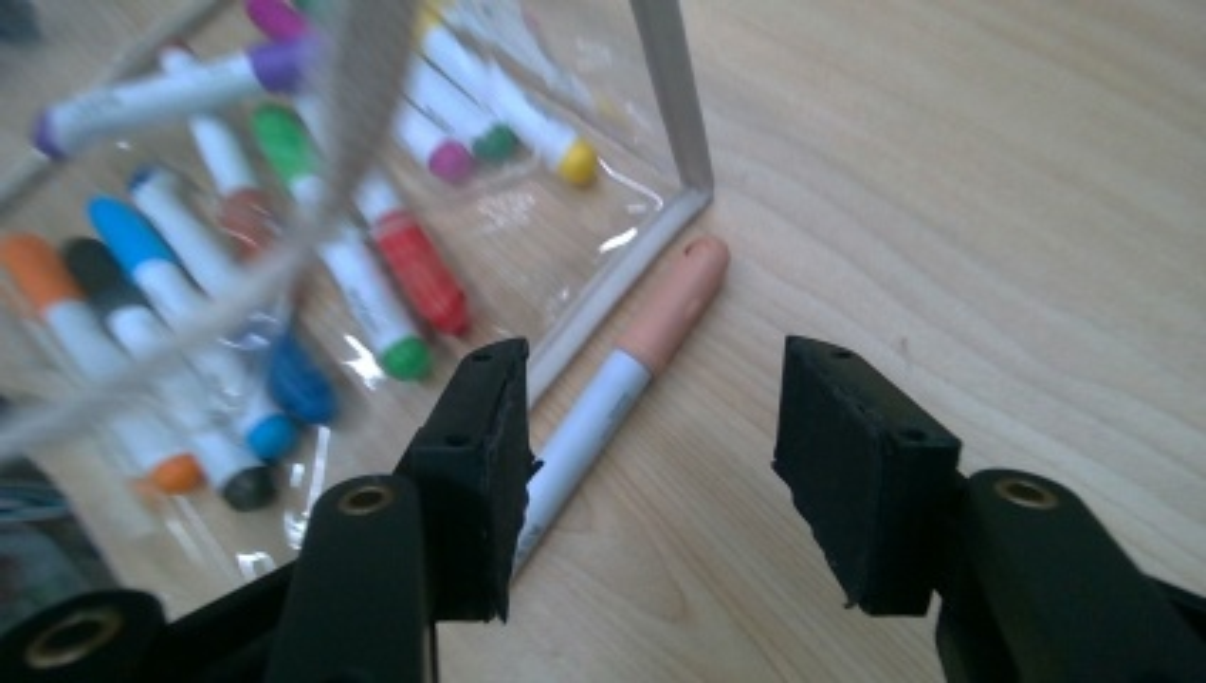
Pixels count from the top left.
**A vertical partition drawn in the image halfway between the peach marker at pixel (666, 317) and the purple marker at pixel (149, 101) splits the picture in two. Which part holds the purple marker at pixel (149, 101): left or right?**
left

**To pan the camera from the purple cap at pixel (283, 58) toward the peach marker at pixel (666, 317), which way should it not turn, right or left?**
left

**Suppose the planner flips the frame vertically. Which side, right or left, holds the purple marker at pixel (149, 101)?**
left

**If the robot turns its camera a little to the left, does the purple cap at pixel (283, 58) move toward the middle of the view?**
yes

